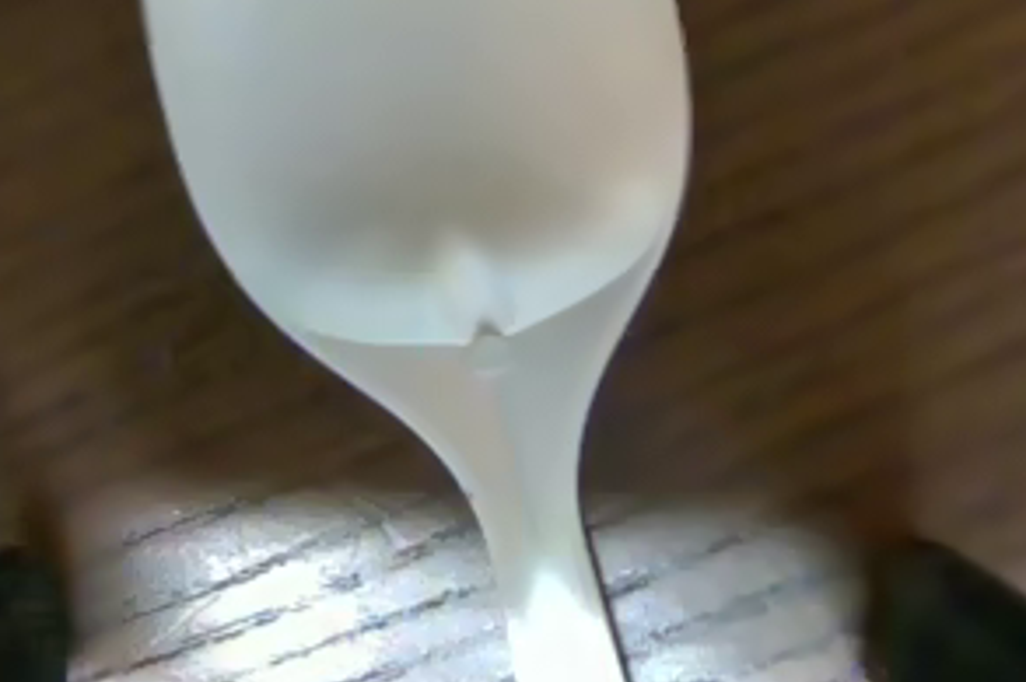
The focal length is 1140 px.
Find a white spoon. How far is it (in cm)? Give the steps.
Position in the image: (428, 54)
Edges: (227, 265), (686, 184)
Span in the image = √((686 - 227)² + (265 - 184)²) = 466 px
Real span ≈ 3.6 cm
Distance from the camera = focal length · real span / span in the image = 1140 · 3.6 / 466 = 8.8 cm
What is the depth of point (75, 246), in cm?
9.0
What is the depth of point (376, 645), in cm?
9.8
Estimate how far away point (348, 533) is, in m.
0.096
